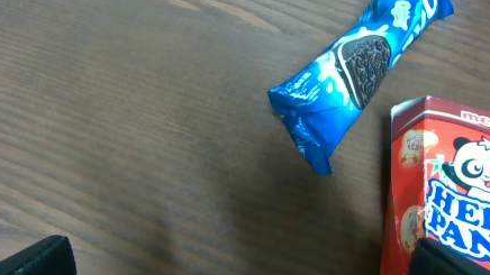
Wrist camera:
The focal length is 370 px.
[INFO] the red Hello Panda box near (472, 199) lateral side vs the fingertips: right
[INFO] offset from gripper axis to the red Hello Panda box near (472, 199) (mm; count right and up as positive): (102, -24)
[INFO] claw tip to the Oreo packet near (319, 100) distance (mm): 109
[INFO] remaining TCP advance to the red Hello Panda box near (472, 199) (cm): 6
